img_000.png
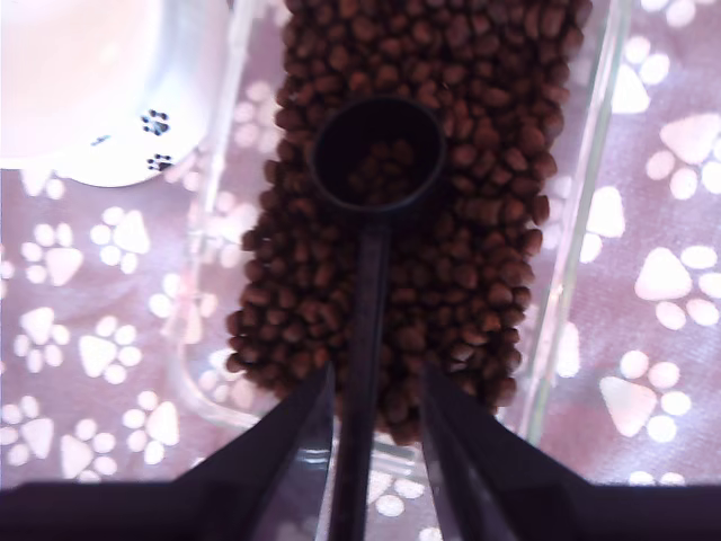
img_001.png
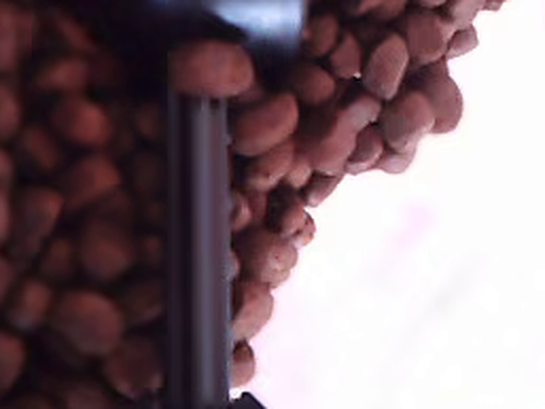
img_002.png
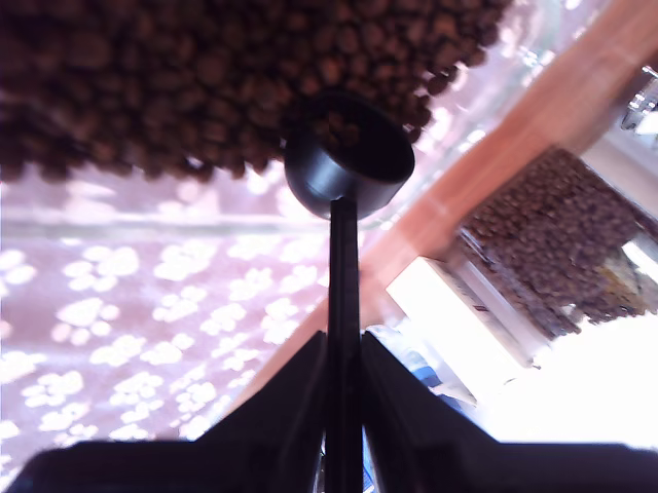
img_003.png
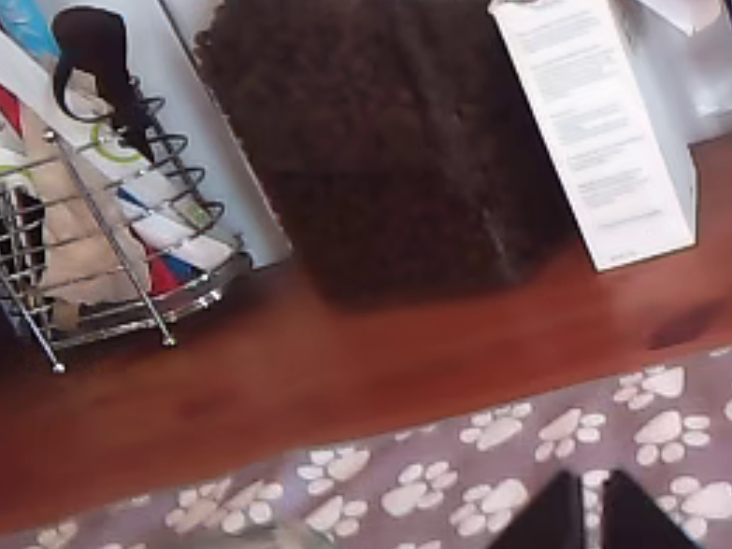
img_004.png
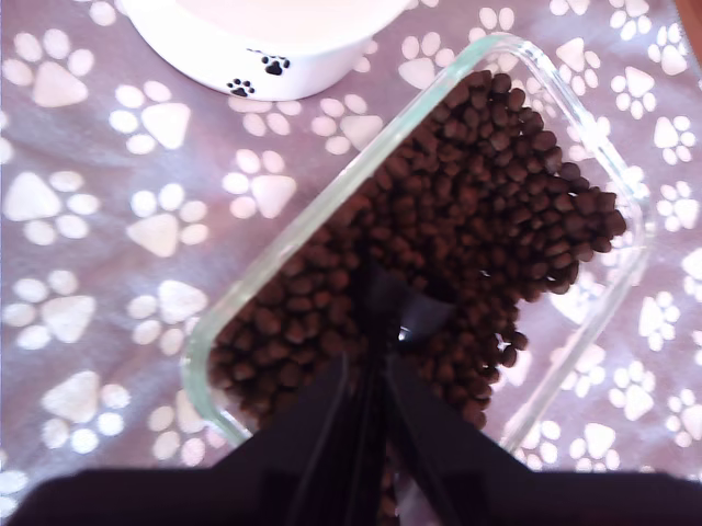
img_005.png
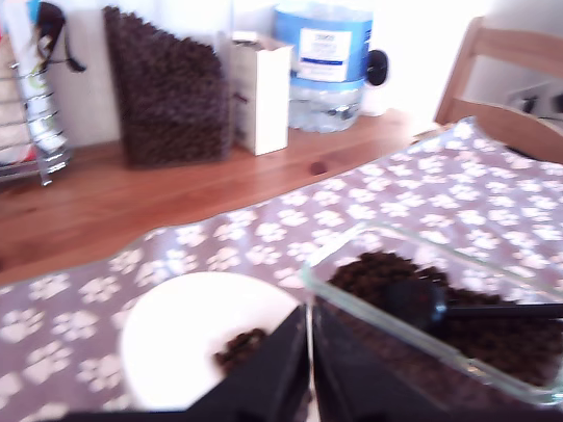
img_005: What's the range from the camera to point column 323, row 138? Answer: About 75.1 cm.
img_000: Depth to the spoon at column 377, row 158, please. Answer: About 18.9 cm.
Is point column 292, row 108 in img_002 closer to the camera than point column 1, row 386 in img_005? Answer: Yes.
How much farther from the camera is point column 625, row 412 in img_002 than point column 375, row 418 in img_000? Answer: 31.5 cm.
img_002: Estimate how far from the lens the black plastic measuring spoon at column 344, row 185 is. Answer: About 15.5 cm.
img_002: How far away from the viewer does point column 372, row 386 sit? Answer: About 10.3 cm.
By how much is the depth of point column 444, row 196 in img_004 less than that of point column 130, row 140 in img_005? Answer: 39.6 cm.
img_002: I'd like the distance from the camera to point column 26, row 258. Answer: About 19.5 cm.
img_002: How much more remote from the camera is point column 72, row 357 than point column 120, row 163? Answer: About 13.4 cm.
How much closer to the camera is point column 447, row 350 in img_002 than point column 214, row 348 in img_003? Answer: 30.3 cm.
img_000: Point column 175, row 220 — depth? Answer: About 24.1 cm.
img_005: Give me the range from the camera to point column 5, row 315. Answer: About 38.1 cm.
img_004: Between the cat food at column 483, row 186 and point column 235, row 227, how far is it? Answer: About 11.0 cm.
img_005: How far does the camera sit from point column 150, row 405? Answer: About 22.7 cm.
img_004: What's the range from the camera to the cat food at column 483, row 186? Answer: About 21.0 cm.
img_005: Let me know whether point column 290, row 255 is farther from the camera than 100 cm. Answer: No.
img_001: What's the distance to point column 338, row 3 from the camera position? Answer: About 14.6 cm.
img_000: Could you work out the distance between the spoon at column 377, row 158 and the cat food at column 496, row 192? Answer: About 4.5 cm.
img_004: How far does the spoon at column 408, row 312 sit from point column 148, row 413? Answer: About 11.9 cm.
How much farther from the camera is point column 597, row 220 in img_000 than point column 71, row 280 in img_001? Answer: 8.0 cm.
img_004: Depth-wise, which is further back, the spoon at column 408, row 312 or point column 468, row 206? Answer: Point column 468, row 206.
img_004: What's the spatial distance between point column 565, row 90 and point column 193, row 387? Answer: About 25.1 cm.
